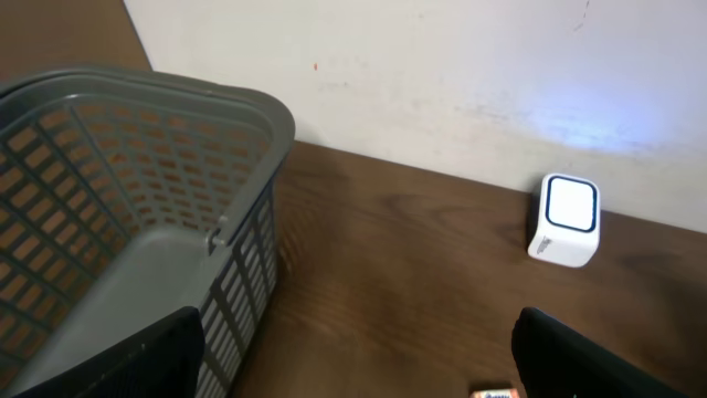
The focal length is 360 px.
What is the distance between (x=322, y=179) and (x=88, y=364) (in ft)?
1.969

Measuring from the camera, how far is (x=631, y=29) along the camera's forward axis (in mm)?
428

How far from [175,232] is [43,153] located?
214mm

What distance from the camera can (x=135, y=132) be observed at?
0.419m

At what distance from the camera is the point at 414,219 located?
0.610 m

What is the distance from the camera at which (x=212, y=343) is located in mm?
292

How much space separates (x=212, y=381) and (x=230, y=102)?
0.872ft

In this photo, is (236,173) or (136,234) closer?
(236,173)

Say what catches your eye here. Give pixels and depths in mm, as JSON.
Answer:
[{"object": "scanner", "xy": [567, 219], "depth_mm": 534}, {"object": "basket", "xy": [122, 221], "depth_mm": 520}]

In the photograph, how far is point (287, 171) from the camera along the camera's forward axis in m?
0.670

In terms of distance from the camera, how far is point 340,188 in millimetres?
648

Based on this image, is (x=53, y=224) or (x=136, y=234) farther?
(x=136, y=234)

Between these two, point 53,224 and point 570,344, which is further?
point 53,224

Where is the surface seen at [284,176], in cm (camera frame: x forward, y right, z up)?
(66.3, -13.1, 4.3)

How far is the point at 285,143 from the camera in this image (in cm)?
31.2

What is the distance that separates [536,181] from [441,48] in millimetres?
300

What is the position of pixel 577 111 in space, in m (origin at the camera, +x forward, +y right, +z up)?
(0.522, 0.325, 0.130)

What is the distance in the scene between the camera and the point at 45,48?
0.539 m
